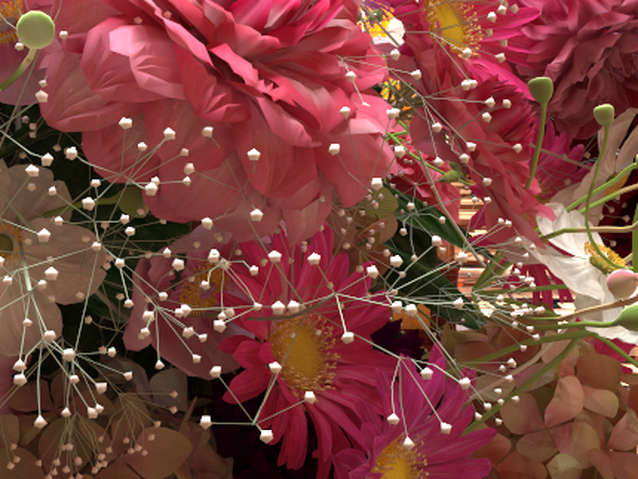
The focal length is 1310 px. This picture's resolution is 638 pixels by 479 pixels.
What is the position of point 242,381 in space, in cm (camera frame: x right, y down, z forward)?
(-2, 4, 41)

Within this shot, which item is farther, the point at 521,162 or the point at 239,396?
the point at 521,162

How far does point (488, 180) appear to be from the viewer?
40cm

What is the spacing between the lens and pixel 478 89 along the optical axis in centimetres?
44

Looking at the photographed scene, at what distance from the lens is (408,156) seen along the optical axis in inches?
31.2

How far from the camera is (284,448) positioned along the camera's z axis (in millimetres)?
419

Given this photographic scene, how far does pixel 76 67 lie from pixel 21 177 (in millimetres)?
55

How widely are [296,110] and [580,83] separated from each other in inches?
8.7

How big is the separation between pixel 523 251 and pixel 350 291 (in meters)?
0.06

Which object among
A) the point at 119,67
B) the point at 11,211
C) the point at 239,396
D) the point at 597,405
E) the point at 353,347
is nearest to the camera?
the point at 119,67

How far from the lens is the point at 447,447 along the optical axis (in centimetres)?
44

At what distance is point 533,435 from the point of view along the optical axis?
19.7 inches

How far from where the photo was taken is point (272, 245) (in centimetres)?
43

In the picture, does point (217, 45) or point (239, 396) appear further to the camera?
point (239, 396)

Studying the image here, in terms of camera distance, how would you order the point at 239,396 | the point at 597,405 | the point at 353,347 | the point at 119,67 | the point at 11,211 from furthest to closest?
the point at 597,405, the point at 353,347, the point at 239,396, the point at 11,211, the point at 119,67

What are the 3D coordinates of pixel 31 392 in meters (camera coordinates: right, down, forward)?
(-0.09, 0.05, 0.43)

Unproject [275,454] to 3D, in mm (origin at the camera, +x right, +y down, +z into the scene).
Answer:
(-16, 77, 480)

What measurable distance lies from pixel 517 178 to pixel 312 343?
0.32ft

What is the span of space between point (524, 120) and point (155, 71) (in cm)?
17

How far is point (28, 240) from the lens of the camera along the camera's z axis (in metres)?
0.35

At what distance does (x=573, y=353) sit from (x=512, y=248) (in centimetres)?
8

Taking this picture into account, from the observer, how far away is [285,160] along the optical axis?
34 cm

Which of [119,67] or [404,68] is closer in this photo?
[119,67]
